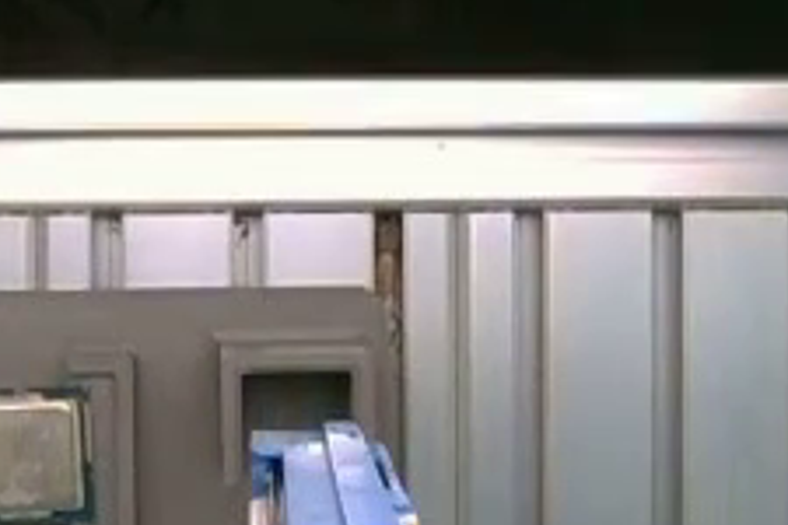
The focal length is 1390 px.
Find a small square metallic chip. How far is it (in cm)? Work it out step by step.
Pixel: (22, 439)
Edges: (22, 393), (22, 523)
Size in the image = 523 − 393 = 130 px
Real size ≈ 3.5 cm
Depth = focal length × real size / size in the image = 1390 × 3.5 / 130 = 37.4 cm
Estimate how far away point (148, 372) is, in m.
0.383
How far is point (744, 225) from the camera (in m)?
0.396
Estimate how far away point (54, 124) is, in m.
0.393
